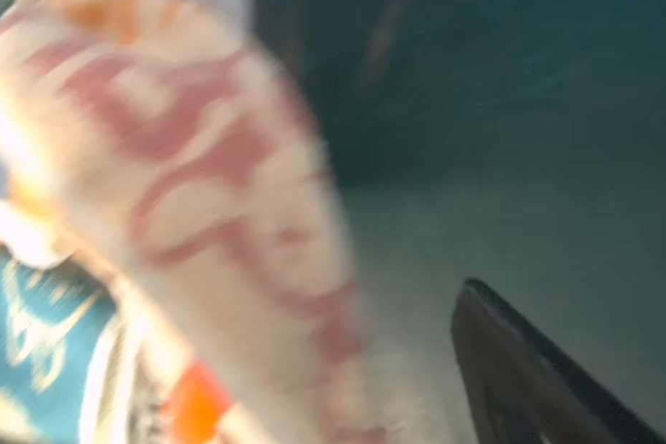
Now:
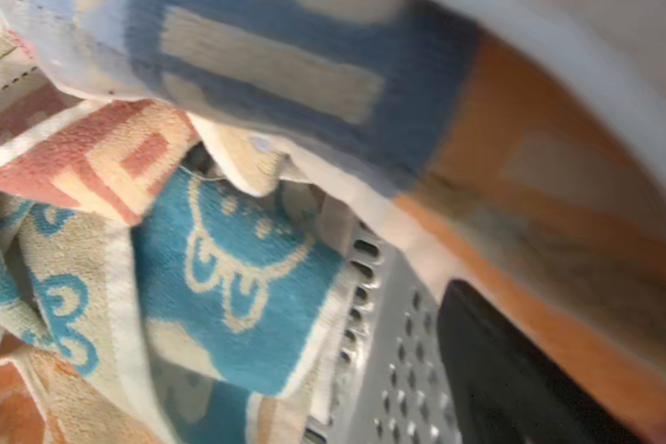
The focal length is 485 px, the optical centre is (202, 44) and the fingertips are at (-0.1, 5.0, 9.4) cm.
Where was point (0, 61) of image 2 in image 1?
out of view
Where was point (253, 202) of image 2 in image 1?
[52, 274]
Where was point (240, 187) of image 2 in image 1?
[26, 260]
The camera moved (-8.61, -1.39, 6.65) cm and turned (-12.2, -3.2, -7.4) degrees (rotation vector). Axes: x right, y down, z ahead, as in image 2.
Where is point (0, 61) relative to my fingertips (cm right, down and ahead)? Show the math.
In image 1: out of view, so can't triangulate
Depth: about 21.6 cm
Right of the camera = (x - centre x) * depth / focal length = (0 - 202) * 21.6 / 485 = -9.0 cm
Down from the camera = (y - centre y) * depth / focal length = (61 - 44) * 21.6 / 485 = 0.8 cm
Offset = (right, down, depth) - fingertips = (-9.0, 0.8, 21.6) - (-0.1, 5.0, 9.4) = (-8.9, -4.2, 12.2) cm
Is that point where the fingertips would close? no
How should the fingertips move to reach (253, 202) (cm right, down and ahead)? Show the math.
In image 1: (52, 274)
Lens distortion: small
Corrected for the turn = (52, 274) rotated by (12.2, 3.2, 7.4) degrees = (71, 138)
Parallax in x = 71 - 253 = -182 px
Pixels from centre = 71 - 202 = -131 px
Depth = (focal length * move right - pixels from centre * move ahead) / parallax = (485 * (-8.61) - (-131) * 6.65) / (-182) = (-4175.85 - (-871.15)) / (-182) = -3304.7 / (-182) = 18.2 cm
Right of the camera: about 1.9 cm
Down from the camera: about 5.6 cm
Offset = (right, down, depth) - fingertips = (1.9, 5.6, 18.2) - (-0.1, 5.0, 9.4) = (2.0, 0.6, 8.8) cm
Is that point where the fingertips would close? no
